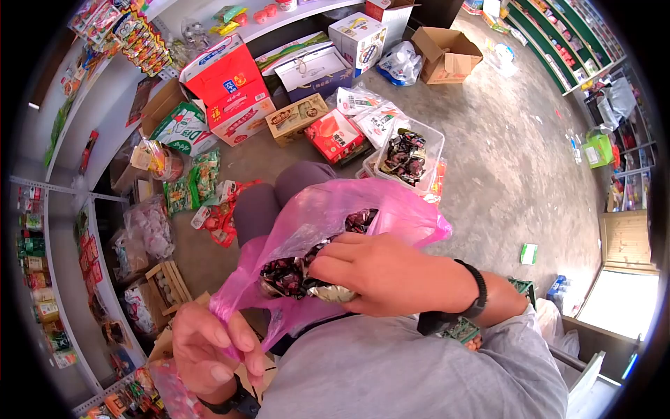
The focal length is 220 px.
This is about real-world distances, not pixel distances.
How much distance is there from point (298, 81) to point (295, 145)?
29.6cm

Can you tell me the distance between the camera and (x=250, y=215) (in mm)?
493

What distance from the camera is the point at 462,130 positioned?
934mm

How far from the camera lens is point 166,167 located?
81.1cm

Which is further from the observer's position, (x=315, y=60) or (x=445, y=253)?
(x=445, y=253)

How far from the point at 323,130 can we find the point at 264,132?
32.6cm

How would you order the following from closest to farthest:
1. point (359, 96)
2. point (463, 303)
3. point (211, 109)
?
point (463, 303)
point (211, 109)
point (359, 96)

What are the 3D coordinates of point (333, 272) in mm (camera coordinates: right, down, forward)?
(-3, 52, 197)

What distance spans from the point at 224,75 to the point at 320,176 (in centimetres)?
64.3

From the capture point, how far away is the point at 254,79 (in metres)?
0.730

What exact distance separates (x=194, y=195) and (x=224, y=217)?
7.57 inches

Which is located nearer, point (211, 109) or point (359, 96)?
point (211, 109)

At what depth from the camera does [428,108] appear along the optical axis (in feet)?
3.094

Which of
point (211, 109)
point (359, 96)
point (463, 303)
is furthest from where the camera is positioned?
point (359, 96)

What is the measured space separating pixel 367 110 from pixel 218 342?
0.935m

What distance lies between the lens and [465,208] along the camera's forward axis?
91.3 cm

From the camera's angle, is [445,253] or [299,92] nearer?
[299,92]

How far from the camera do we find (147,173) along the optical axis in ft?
2.694

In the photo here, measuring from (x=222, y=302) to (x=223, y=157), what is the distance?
3.203 feet

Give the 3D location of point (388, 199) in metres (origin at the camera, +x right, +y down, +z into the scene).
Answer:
(0.066, -0.021, 0.272)

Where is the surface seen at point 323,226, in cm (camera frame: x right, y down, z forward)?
(-1.6, 1.3, 24.6)

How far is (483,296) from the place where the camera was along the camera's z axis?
201 millimetres

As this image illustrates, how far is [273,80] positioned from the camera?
0.866 meters
